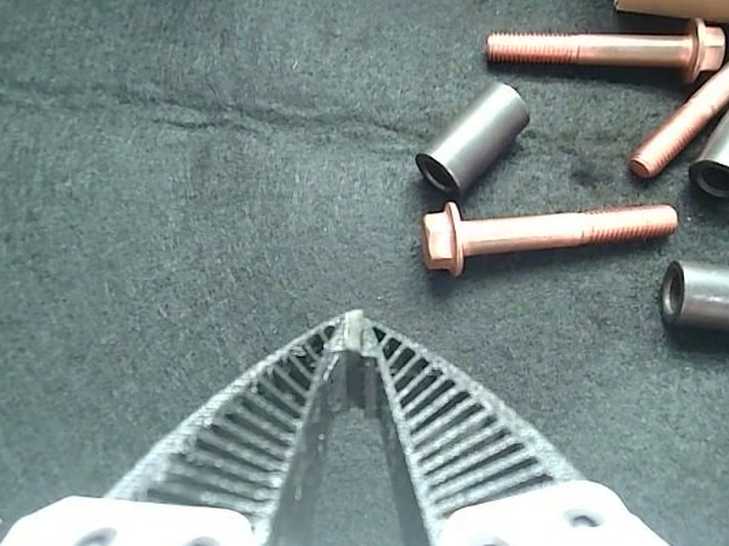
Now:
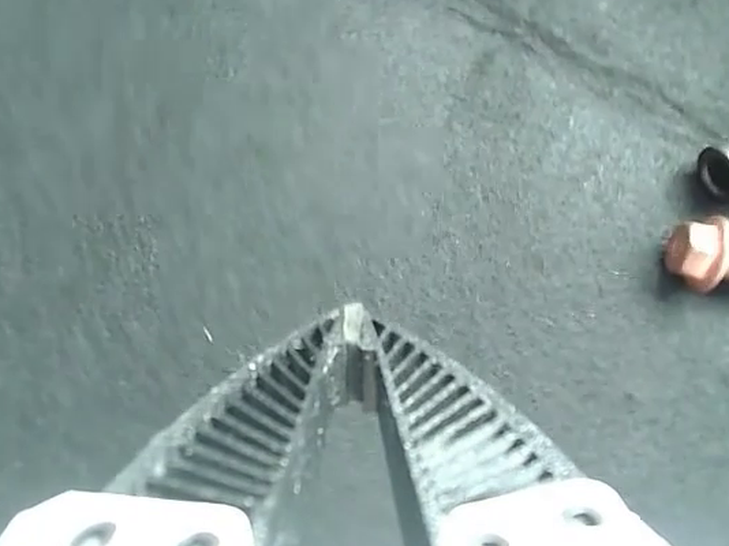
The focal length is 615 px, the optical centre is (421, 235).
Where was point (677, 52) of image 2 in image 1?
[375, 80]
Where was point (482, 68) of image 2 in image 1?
[202, 163]
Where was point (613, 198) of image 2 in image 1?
[354, 231]
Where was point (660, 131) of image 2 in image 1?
[381, 155]
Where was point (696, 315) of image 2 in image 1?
[464, 306]
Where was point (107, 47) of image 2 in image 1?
out of view
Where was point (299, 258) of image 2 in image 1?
[72, 410]
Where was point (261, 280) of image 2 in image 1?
[40, 447]
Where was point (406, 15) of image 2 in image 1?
[117, 142]
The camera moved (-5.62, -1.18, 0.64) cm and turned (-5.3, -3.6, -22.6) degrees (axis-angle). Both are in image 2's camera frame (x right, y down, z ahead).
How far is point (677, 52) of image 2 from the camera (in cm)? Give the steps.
Match in image 1: (375, 80)
Lens distortion: small
Corrected for the turn = (375, 80) rotated by (5.3, 3.6, 22.6) degrees = (488, 21)
Parallax in x = 488 − 677 = -189 px
Pixels from centre = 488 − 421 = 67 px
Depth = (focal length × move right − pixels from centre × move ahead) ÷ parallax = (615 × (-5.62) − 67 × 0.64) ÷ (-189) = (-3456.3 − 42.88) ÷ (-189) = -3499.18 ÷ (-189) = 18.5 cm
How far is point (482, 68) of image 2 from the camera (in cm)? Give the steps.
Match in image 1: (202, 163)
Lens distortion: small
Corrected for the turn = (202, 163) rotated by (5.3, 3.6, 22.6) degrees = (295, 36)
Parallax in x = 295 − 482 = -187 px
Pixels from centre = 295 − 421 = -126 px
Depth = (focal length × move right − pixels from centre × move ahead) ÷ parallax = (615 × (-5.62) − (-126) × 0.64) ÷ (-187) = (-3456.3 − (-80.64)) ÷ (-187) = -3375.66 ÷ (-187) = 18.1 cm
